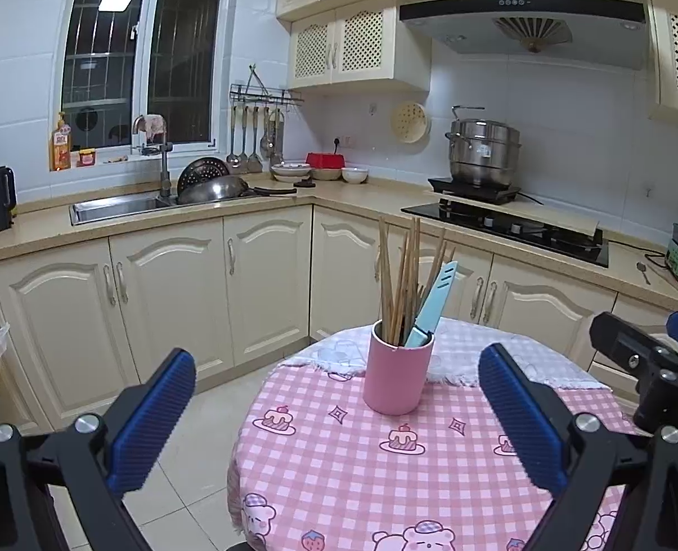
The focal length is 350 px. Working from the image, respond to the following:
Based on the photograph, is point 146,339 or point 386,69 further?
point 386,69

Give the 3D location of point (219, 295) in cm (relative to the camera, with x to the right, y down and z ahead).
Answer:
(-46.2, 8.3, 129.1)

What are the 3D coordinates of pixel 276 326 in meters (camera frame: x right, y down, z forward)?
(-0.286, 0.237, 1.570)

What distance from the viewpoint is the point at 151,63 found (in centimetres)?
129.6

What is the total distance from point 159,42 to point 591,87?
202.3 cm

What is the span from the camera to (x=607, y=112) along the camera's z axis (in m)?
0.978

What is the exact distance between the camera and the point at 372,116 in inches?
71.63

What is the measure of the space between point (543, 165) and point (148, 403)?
1591mm

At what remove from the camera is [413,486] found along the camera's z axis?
1.070 ft

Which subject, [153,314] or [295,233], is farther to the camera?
[295,233]

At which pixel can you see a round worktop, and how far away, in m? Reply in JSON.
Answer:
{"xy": [378, 494], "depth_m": 0.317}

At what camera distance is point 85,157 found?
47.33 inches

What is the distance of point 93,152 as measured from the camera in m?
1.229

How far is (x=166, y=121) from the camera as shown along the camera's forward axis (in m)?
1.490

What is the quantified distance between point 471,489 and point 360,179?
177.9 centimetres

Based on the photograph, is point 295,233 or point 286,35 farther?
point 286,35

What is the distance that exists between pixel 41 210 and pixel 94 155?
1.215 feet

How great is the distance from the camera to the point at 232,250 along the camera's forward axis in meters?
1.270
